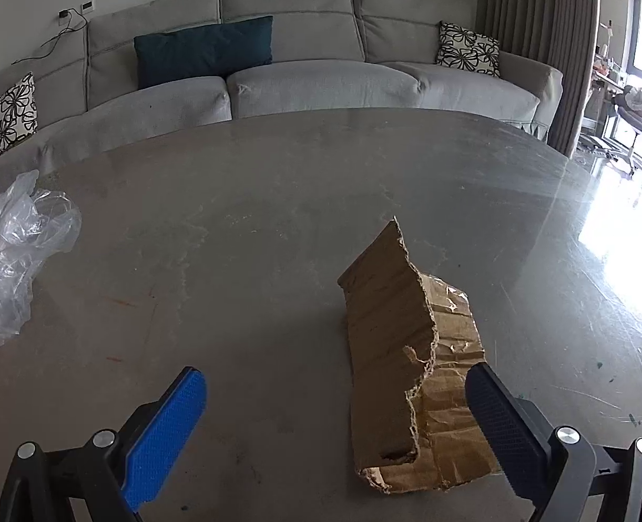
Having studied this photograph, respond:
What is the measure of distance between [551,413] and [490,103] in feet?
4.840

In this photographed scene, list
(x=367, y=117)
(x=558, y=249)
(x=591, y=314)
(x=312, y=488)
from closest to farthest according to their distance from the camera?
1. (x=312, y=488)
2. (x=591, y=314)
3. (x=558, y=249)
4. (x=367, y=117)

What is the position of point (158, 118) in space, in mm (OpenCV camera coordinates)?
(-545, -481, 901)

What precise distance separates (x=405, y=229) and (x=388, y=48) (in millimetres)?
1649

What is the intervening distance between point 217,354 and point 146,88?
1.432 metres

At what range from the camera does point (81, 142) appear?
2.730 feet

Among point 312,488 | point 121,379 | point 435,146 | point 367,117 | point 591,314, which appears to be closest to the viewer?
point 312,488

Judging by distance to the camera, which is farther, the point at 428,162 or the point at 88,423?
the point at 428,162

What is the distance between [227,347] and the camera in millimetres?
165

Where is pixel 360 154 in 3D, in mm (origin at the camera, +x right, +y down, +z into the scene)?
(45, -124, 359)

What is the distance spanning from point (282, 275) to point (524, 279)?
0.566 feet

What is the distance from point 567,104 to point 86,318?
2.098 m

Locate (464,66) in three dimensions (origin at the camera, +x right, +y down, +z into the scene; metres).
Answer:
(0.752, -1.069, 1.383)

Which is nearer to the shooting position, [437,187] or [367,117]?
[437,187]

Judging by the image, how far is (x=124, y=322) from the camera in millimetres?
177

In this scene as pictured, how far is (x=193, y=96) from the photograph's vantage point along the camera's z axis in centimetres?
93.3

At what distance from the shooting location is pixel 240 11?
4.021 ft

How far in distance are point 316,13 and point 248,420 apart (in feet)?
5.908

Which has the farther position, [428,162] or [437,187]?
[428,162]

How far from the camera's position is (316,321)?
0.178m

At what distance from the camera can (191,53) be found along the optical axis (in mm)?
1113

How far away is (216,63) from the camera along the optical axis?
3.856ft

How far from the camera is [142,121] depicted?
0.888 m
